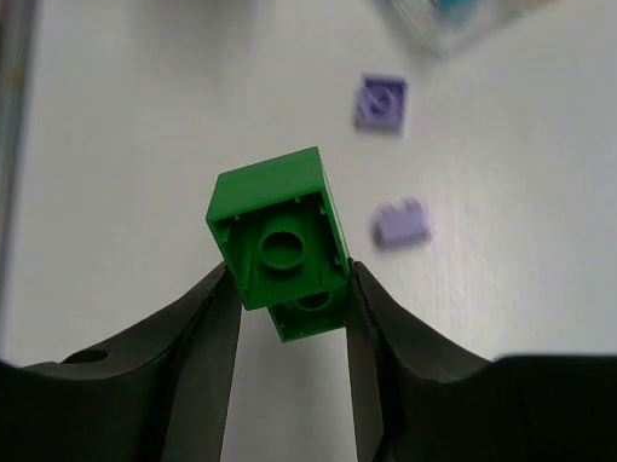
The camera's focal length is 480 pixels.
how far away is the surface at 434,257 from the green lego seen at 281,240
In inches, please. No need to be exact. Tell me briefly.
Best guess: 8 inches.
how far away is the surface at 425,404 from the surface at 578,143
In inches, please. No need to be exact. Tell me briefly.
Best guess: 13 inches.
how far away is the surface at 330,140 from the surface at 108,217
In inches, please. No need to be exact. Tell me briefly.
Best guess: 7 inches.
how far away is the surface at 546,157 from the surface at 48,156
In inches, please. No need to be exact. Tell me briefly.
Best guess: 15 inches.
the surface at 425,404 further from lens than the surface at 434,257
no
